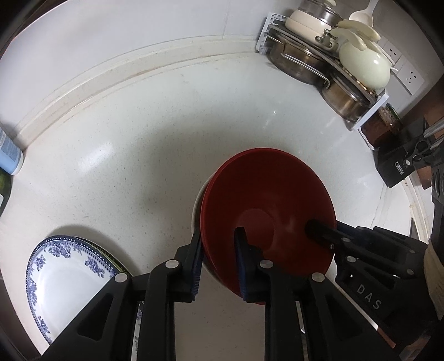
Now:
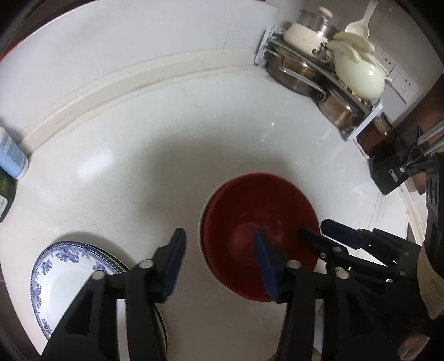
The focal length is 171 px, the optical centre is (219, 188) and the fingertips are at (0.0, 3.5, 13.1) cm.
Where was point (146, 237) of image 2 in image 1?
[141, 231]
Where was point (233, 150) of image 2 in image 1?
[233, 137]
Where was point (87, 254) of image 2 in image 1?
[78, 248]
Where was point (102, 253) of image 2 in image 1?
[93, 247]
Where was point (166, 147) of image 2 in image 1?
[163, 134]
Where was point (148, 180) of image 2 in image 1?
[143, 170]
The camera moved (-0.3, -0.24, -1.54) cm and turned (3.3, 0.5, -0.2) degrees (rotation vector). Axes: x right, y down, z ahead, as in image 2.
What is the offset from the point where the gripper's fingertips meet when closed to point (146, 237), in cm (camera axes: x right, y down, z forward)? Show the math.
In image 1: (141, 231)
Lens distortion: too large to triangulate
Estimated depth ~ 19.5 cm
Right of the camera ~ -9.3 cm
Down from the camera ~ 6.2 cm
From the fingertips = (right, down, depth) - fingertips = (-9.3, 6.2, 19.5) - (0.0, 3.5, 13.1) = (-9.3, 2.7, 6.4) cm
Is that point where the fingertips would close? no
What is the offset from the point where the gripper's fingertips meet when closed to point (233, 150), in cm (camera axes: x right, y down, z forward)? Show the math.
In image 1: (233, 137)
Lens distortion: small
Without the rotation = (233, 137) rotated by (-3.3, -0.5, 0.2) degrees = (231, 148)
Disparity in x = 231 - 233 = -2 px, too small to triangulate
Estimated depth ~ 27.7 cm
Right of the camera ~ 2.2 cm
Down from the camera ~ -6.3 cm
From the fingertips = (right, down, depth) - fingertips = (2.2, -6.3, 27.7) - (0.0, 3.5, 13.1) = (2.2, -9.8, 14.6) cm
Is that point where the fingertips would close? no
